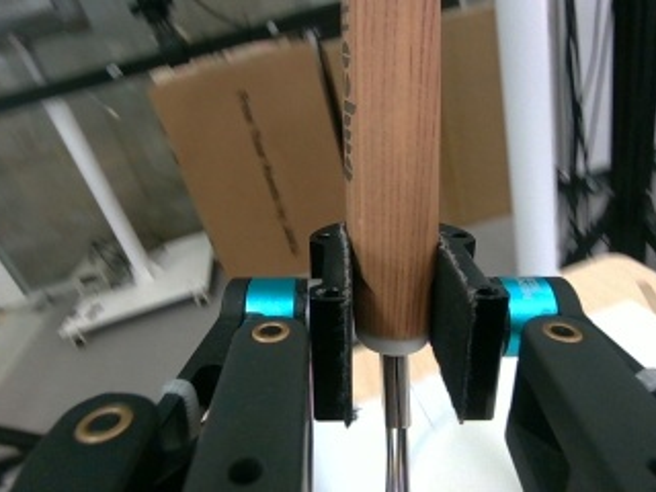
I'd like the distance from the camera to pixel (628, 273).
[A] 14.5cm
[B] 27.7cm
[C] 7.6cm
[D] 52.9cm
D
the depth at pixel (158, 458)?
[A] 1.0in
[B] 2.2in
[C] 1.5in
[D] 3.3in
B
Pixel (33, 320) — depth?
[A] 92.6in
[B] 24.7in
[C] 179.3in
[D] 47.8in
A
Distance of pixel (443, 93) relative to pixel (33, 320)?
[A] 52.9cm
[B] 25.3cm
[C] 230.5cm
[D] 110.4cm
C
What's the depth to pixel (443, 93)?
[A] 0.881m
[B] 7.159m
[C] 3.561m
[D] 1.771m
D
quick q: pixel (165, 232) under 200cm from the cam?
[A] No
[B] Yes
A
